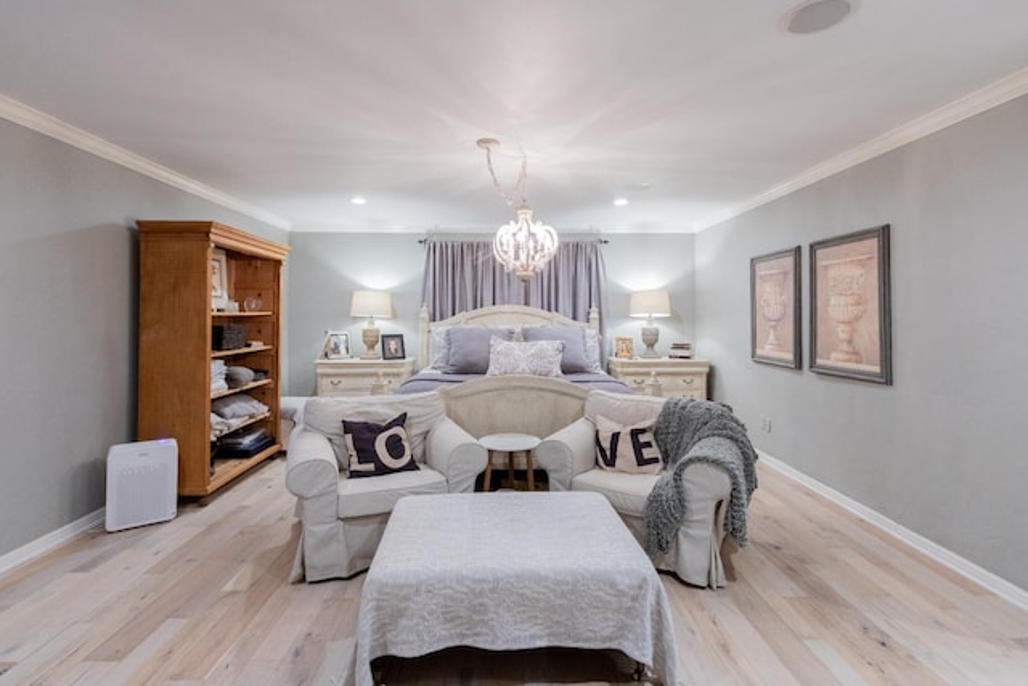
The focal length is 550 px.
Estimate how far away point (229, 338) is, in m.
4.109
